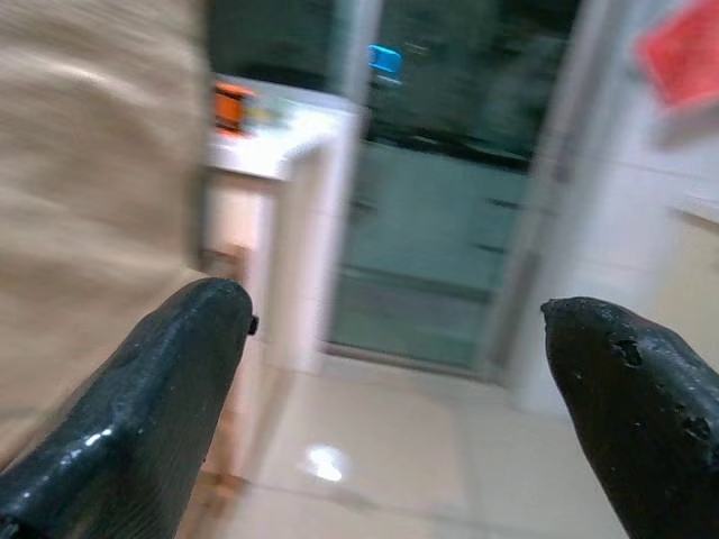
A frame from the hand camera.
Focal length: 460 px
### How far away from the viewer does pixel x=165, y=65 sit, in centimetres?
38.8 cm.

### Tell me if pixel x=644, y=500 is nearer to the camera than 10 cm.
Yep.

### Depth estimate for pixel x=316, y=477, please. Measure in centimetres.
100.9 cm.

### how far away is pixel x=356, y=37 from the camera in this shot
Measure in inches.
42.3 in.

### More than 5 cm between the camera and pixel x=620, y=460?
Yep.

